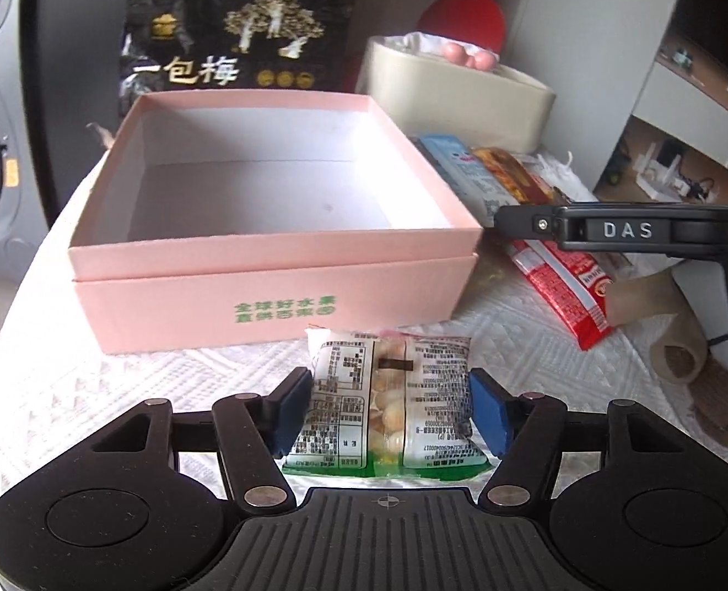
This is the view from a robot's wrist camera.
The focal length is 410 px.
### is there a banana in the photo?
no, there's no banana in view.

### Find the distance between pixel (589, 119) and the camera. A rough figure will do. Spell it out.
ninety-seven centimetres

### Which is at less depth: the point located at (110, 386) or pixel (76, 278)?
pixel (76, 278)

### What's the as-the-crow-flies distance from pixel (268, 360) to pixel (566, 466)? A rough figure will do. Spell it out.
sixteen centimetres

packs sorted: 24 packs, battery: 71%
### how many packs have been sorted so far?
24 packs

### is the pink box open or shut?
open

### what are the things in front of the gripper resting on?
a white textured cloth

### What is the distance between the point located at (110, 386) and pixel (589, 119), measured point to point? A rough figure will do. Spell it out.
one hundred twenty-three centimetres

